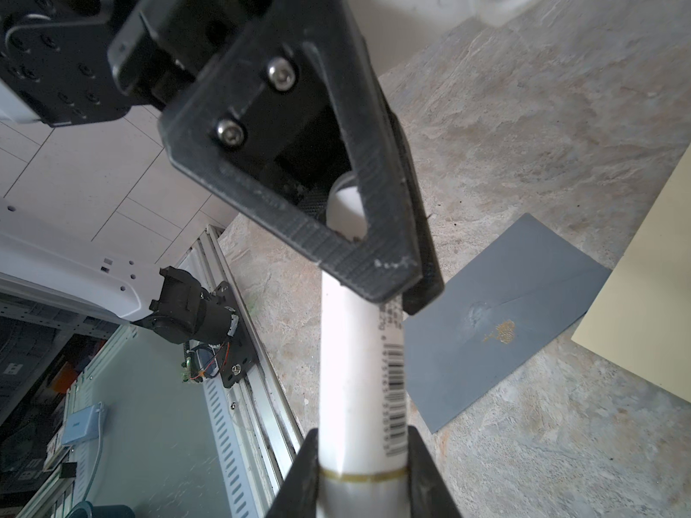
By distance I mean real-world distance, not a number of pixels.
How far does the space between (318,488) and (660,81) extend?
47.5 centimetres

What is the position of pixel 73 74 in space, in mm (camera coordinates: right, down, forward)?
(-127, -81, 147)

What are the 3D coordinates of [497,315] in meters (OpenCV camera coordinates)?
(0.158, 0.056, 0.293)

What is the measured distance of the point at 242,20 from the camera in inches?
3.49

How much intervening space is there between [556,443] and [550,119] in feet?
1.11

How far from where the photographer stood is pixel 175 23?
84 mm

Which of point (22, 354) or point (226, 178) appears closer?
point (226, 178)

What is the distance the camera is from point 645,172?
280 mm

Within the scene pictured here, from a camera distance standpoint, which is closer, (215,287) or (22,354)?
(215,287)

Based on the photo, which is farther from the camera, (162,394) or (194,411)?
(162,394)

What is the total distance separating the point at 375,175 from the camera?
0.07 metres

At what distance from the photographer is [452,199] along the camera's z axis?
0.39m

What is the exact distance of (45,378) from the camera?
1.91m

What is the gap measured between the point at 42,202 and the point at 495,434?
32.05 inches

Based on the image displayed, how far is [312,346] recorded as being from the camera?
41.1cm

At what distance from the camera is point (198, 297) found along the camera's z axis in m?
0.45

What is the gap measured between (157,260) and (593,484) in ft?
2.77

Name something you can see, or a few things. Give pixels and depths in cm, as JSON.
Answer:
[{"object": "white tube", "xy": [358, 368], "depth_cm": 7.6}]
